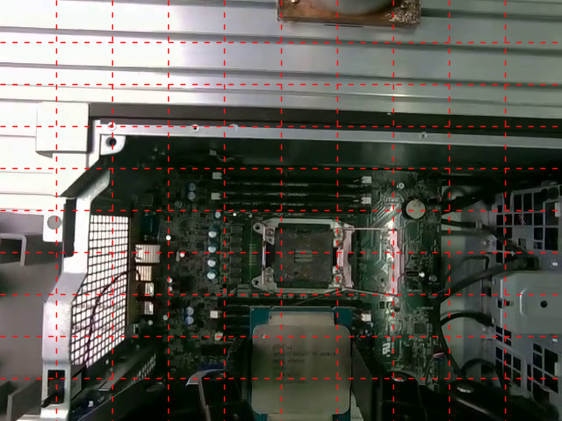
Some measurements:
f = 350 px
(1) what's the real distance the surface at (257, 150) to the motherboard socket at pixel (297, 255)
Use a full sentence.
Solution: From the surface at (257, 150) to the motherboard socket at pixel (297, 255) it is 4.5 in.
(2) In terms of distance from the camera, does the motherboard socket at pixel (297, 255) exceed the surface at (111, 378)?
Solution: Yep.
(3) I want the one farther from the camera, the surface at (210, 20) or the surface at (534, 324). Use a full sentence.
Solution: Of the pair the surface at (210, 20) and the surface at (534, 324), the one farther out is the surface at (210, 20).
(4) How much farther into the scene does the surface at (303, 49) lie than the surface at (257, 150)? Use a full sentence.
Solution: Along the depth axis, the surface at (303, 49) lies beyond the surface at (257, 150) by 2.8 in.
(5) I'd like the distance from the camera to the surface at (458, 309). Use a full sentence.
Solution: The surface at (458, 309) appears at a camera distance of 14.6 in.
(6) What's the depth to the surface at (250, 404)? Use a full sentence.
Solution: The surface at (250, 404) is at a depth of 5.8 in.
